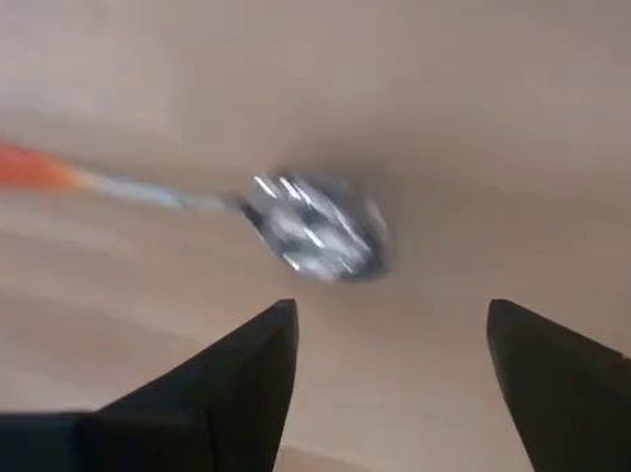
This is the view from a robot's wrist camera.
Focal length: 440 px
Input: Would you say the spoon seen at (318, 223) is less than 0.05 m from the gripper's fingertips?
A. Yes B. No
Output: B.
